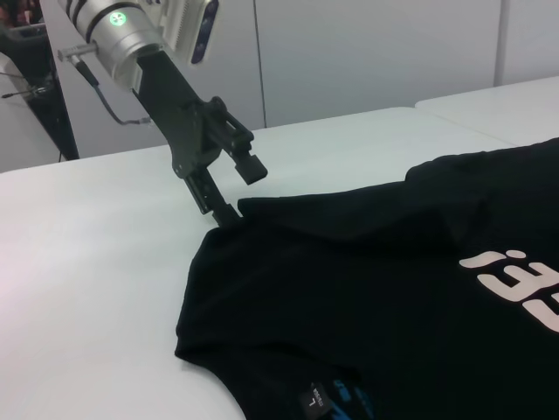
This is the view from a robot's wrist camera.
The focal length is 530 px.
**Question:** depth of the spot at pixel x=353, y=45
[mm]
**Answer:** 841 mm

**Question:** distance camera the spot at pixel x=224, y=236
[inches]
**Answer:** 18.0 in

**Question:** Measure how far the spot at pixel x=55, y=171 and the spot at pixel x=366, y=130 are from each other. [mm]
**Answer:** 404 mm

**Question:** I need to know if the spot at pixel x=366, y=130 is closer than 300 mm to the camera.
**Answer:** no

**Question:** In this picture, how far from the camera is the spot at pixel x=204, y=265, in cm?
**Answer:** 41.8 cm

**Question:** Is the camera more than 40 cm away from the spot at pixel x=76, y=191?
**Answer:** yes

